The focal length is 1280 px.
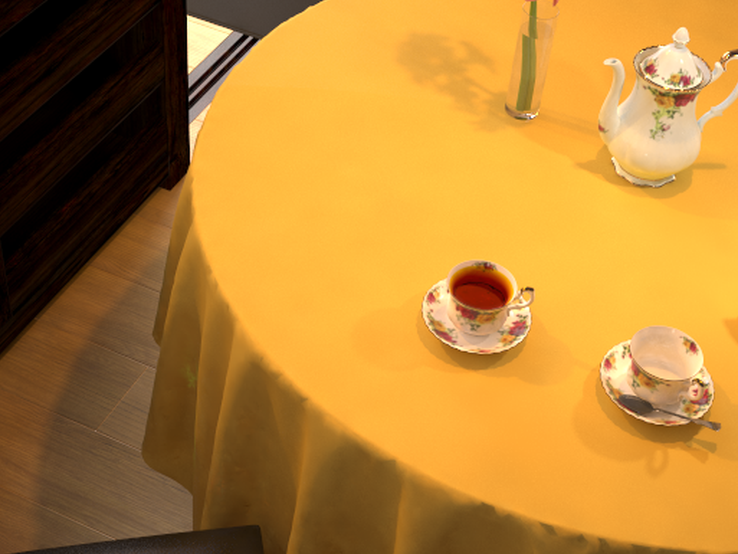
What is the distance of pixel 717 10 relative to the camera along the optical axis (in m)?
2.28

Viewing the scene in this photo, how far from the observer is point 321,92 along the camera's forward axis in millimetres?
2007

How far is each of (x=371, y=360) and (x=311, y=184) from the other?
0.35 metres

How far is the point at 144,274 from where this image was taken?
8.75 ft

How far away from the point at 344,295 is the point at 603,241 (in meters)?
0.39

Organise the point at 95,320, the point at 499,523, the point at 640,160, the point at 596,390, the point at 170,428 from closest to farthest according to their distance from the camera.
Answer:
the point at 499,523 → the point at 596,390 → the point at 640,160 → the point at 170,428 → the point at 95,320

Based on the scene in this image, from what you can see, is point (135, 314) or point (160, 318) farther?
point (135, 314)

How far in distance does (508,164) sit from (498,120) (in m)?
0.11

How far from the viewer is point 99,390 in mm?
2438

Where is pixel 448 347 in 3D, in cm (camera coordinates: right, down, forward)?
(10, 9, 164)

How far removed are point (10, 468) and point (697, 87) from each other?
1.36 meters

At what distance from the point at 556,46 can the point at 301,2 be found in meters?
1.44

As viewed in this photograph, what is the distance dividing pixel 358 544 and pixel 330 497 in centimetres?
10

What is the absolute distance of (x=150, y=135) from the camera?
8.79 ft

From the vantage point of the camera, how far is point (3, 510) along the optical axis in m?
2.23

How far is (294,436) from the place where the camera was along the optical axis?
163 cm

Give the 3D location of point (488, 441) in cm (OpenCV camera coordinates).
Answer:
(14, 20, 153)

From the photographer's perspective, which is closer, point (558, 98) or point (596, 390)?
point (596, 390)

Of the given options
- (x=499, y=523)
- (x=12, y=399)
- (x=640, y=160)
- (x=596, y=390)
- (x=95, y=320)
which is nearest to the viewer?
(x=499, y=523)

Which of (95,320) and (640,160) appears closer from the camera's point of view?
(640,160)

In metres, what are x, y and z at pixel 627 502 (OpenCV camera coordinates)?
(0.30, 0.26, 1.48)

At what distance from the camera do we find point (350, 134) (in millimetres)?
1936

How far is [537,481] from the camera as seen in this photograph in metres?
1.50
